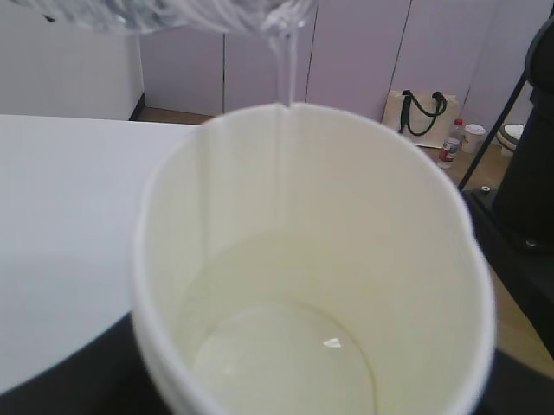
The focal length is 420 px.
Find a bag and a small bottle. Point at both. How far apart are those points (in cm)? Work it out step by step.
Bag: at (421, 116), depth ~ 217.7 cm
Small bottle: at (447, 155), depth ~ 214.3 cm
Offset in the image plane ~ 23.1 cm
Depth offset = 217.7 - 214.3 = 3.4 cm
Total distance = sqrt(offset in the image plane**2 + depth offset**2) = sqrt(23.1**2 + 3.4**2) = 23.3 cm
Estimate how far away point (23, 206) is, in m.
0.344
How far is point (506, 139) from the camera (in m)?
1.898
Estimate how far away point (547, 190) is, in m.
0.278
